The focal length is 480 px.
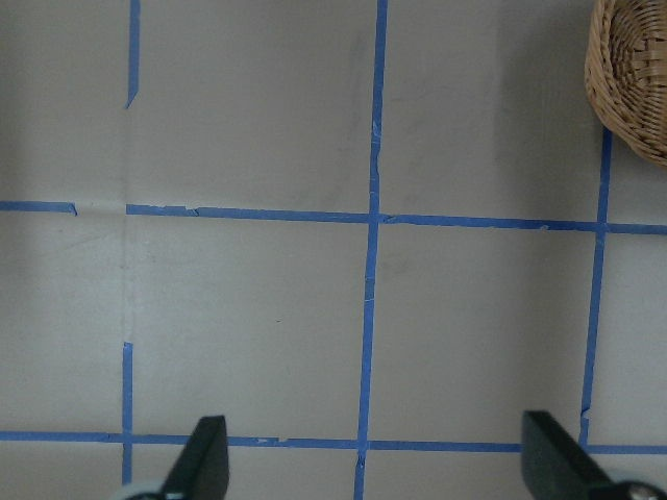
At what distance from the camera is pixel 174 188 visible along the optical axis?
19.06 inches

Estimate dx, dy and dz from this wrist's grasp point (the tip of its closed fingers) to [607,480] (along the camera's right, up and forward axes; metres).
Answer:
(0.051, 0.004, -0.049)

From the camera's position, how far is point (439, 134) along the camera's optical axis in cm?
48.7

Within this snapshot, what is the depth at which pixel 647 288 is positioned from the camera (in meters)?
0.506

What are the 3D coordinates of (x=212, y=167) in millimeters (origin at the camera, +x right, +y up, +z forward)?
(-123, 83, 483)

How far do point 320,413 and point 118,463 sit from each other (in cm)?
21.8

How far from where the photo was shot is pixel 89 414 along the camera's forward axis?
1.643 ft

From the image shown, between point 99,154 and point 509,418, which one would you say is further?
point 509,418

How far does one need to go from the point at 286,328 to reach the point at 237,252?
0.304 feet

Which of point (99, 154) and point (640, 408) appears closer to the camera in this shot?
point (99, 154)

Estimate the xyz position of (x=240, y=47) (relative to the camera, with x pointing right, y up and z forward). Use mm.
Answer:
(-94, 199, 475)

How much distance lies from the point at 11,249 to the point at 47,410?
17.0 cm

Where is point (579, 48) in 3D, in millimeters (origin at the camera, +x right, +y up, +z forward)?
(245, 202, 484)

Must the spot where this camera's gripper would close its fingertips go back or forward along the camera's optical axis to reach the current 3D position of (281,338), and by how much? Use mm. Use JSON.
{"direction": "forward", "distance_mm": 339}

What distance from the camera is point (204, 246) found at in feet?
1.605

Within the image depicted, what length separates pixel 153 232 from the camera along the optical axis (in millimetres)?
487

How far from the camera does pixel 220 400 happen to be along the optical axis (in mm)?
503

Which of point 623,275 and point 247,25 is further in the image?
point 623,275

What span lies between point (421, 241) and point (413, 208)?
0.112 feet

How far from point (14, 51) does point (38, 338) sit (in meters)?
0.285

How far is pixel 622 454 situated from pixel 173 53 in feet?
2.052

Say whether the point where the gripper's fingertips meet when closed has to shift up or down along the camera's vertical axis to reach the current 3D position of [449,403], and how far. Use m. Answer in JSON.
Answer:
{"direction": "down", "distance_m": 0.104}

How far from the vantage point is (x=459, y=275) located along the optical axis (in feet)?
1.636

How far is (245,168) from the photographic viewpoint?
484 mm

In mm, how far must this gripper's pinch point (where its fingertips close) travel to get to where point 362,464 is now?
391
